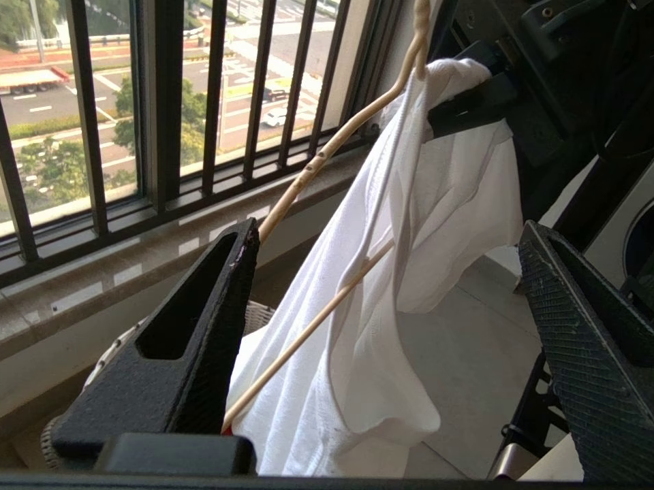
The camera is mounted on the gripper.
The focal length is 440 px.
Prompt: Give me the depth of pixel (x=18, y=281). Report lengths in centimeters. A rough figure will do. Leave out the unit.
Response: 84

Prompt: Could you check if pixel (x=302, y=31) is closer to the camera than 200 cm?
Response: Yes

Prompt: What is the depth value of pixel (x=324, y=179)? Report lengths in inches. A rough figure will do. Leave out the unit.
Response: 55

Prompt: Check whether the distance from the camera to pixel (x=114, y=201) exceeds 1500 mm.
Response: No

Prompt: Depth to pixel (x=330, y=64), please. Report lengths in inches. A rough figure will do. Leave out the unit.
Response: 48

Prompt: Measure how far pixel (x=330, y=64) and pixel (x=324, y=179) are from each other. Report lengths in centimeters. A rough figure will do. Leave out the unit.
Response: 33

